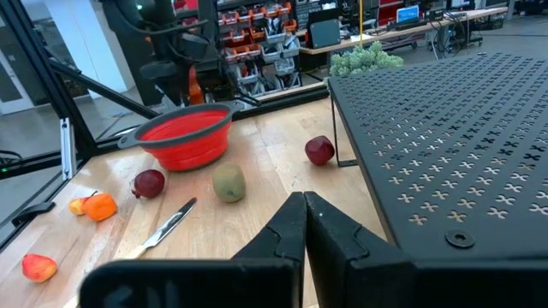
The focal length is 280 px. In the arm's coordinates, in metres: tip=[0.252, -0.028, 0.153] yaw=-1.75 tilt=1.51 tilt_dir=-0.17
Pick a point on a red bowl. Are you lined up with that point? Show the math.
Red bowl: pixel (183, 136)
Where the gripper would land if lowered vertically: (311, 252)
Gap right in the image ≈ -0.179 m
Gap up in the image ≈ 0.337 m
Image right, in the arm's axes = (cos(yaw), sin(yaw)) = (cos(-1.75), sin(-1.75)) = (-0.178, -0.984)
Image up, in the arm's axes = (-sin(yaw), cos(yaw)) = (0.984, -0.178)
Move = gap right * image right + gap up * image up = -0.179 * (-0.178, -0.984) + 0.337 * (0.984, -0.178) = (0.363, 0.116) m
New position = tip + move = (0.252, -0.028) + (0.363, 0.116) = (0.615, 0.088) m
Length of the move = sqrt(0.363^2 + 0.116^2) = 0.381 m
Lined up (within 0.02 m)? 0.381 >= 0.02, so no
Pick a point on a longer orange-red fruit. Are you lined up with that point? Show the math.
Longer orange-red fruit: pixel (38, 265)
Where the gripper would land if lowered vertically: (311, 252)
Gap right in the image ≈ -0.323 m
Gap up in the image ≈ 0.148 m (measured parallel to the ground, though from here the point appears below the landing spot)
Image right, in the arm's axes = (cos(yaw), sin(yaw)) = (cos(-1.75), sin(-1.75)) = (-0.178, -0.984)
Image up, in the arm's axes = (-sin(yaw), cos(yaw)) = (0.984, -0.178)
Move = gap right * image right + gap up * image up = -0.323 * (-0.178, -0.984) + 0.148 * (0.984, -0.178) = (0.203, 0.291) m
New position = tip + move = (0.252, -0.028) + (0.203, 0.291) = (0.455, 0.263) m
Length of the move = sqrt(0.203^2 + 0.291^2) = 0.355 m
Lined up (within 0.02 m)? 0.355 >= 0.02, so no
